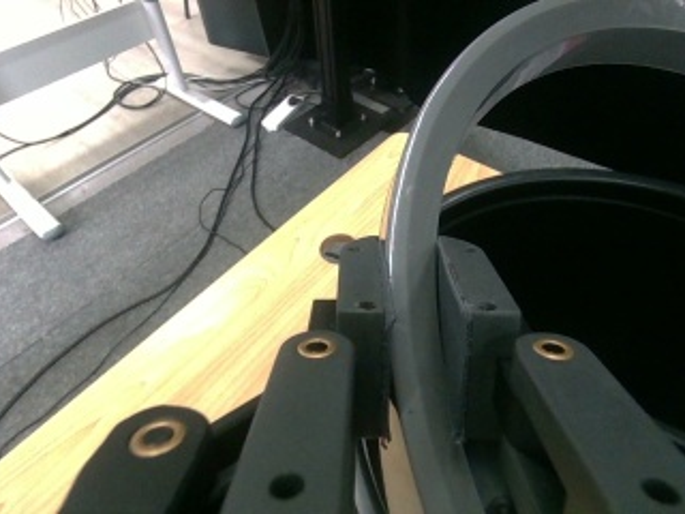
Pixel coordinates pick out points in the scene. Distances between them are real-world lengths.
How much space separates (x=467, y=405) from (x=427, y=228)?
1.53 inches

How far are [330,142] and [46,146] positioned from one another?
1.093 meters

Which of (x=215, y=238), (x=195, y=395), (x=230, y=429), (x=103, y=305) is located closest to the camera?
(x=230, y=429)

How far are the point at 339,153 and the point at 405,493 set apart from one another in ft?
5.435

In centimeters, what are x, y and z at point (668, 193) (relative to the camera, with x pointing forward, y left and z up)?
(23.5, -17.2, 3.3)

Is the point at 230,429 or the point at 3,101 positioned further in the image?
the point at 3,101

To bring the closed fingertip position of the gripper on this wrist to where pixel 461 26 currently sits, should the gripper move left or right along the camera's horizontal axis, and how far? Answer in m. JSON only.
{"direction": "right", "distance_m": 0.360}

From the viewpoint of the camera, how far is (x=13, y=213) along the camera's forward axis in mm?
1586

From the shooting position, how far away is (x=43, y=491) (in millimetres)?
421

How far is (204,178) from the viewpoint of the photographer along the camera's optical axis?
64.72 inches

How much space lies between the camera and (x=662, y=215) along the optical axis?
240 mm

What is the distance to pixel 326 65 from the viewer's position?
1615mm

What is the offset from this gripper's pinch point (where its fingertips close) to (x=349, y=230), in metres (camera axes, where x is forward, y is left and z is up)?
(0.487, 0.005, 0.042)

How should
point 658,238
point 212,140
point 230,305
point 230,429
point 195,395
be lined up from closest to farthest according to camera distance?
point 230,429 < point 658,238 < point 195,395 < point 230,305 < point 212,140

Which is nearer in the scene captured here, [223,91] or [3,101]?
[3,101]

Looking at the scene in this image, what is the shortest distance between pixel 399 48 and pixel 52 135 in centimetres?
137.8

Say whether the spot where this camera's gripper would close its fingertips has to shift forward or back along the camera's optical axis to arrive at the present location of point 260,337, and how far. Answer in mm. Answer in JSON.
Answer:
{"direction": "forward", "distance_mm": 394}

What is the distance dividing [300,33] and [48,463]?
66.35 inches

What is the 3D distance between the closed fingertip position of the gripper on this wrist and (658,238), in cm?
20.6

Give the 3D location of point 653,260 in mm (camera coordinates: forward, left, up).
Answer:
(249, -174, -2)

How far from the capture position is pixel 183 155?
5.701ft

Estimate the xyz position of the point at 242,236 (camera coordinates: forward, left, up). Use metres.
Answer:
(1.462, 0.307, 0.063)

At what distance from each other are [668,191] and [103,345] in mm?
1313

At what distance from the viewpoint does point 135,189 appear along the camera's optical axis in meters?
1.631

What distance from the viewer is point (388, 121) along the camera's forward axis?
5.872 feet

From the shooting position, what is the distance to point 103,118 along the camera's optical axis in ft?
6.300

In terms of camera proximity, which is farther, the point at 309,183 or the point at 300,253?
the point at 309,183
